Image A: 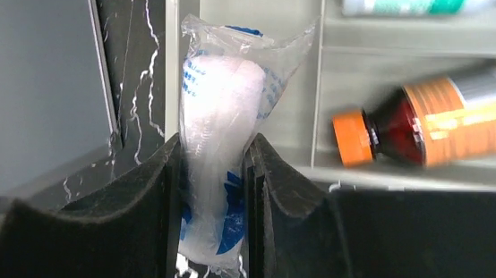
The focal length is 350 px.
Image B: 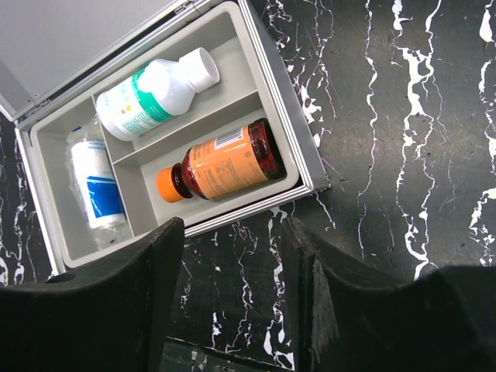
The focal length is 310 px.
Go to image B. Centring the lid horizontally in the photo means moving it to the right.
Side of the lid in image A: right.
